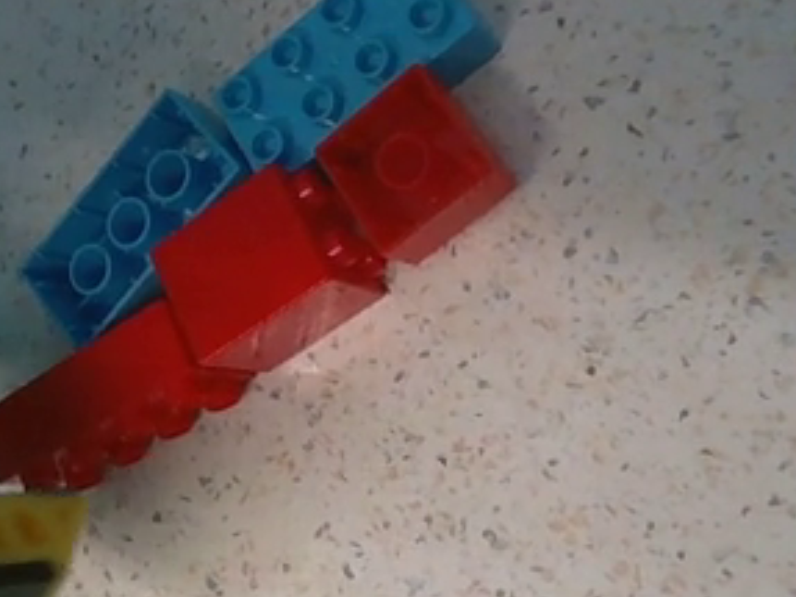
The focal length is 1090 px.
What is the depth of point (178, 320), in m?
0.252
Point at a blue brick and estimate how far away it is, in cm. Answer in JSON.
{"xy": [400, 12], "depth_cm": 25.0}
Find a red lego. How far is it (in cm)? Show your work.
Position in the image: (411, 165)
Opposite edges: (365, 109), (459, 230)
Apparent size = √((459 - 365)² + (230 - 109)²) = 153 px
Physical size ≈ 3.4 cm
Depth = focal length · physical size / apparent size = 1090 · 3.4 / 153 = 24.2 cm
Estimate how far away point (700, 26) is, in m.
0.240
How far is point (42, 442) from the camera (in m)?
0.266
